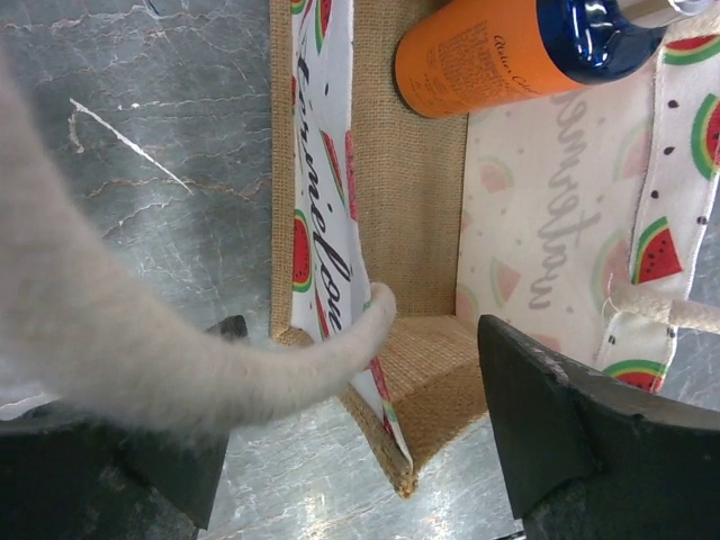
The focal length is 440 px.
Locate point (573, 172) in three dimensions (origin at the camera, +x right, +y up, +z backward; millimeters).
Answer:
(107, 50, -226)

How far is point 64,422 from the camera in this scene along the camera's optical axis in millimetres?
66

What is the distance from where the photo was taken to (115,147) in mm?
221

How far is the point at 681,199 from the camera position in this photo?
17.7cm

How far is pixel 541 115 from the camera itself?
9.44 inches

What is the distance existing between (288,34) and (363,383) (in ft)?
0.618

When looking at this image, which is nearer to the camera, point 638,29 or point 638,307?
point 638,29

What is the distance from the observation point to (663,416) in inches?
2.65

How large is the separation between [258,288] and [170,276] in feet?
0.160

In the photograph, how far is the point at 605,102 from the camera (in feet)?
0.671

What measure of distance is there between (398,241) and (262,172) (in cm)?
9.6

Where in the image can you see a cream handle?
[226,371]

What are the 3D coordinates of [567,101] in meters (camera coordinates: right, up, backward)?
(0.103, 0.086, -0.224)

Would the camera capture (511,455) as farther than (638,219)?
No

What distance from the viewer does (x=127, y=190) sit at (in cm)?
22.6

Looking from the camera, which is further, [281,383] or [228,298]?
[228,298]

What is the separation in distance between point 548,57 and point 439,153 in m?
0.129

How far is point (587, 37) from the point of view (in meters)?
0.148
